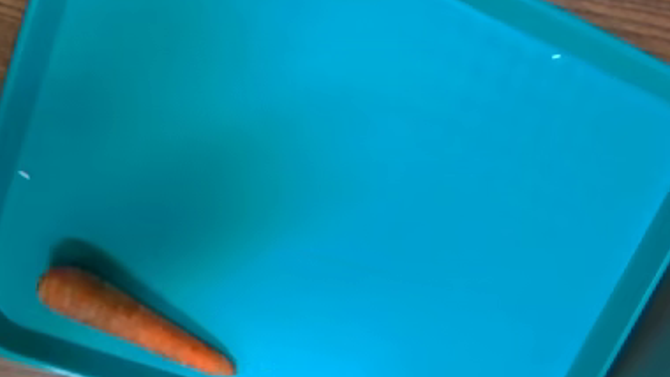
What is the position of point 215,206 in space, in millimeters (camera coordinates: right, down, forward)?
(-70, 11, 332)

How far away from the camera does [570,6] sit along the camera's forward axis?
357mm

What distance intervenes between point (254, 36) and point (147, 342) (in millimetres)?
186

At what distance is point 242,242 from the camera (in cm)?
34.1

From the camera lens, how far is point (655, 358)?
15.93 inches

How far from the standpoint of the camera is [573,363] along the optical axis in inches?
16.16

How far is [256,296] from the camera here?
349 millimetres

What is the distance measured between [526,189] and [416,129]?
0.084 m

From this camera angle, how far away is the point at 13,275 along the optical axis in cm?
31.4

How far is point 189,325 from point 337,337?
0.095 metres

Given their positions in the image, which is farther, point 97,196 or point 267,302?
point 267,302

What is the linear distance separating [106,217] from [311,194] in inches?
4.73

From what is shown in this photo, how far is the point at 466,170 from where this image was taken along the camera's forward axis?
36.2 cm

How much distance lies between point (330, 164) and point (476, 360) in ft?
0.564

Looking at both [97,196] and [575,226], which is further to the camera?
[575,226]

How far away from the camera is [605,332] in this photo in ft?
1.336

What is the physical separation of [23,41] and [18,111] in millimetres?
38

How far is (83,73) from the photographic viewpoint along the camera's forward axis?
0.302 m

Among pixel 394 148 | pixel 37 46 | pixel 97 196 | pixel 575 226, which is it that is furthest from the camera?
pixel 575 226

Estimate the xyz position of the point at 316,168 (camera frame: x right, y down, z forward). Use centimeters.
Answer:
(-1.2, -1.2, 34.2)

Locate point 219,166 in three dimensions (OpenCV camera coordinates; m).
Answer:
(-0.067, -0.012, 0.328)

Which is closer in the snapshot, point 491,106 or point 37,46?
point 37,46

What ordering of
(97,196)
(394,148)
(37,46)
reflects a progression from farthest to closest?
(394,148) → (97,196) → (37,46)
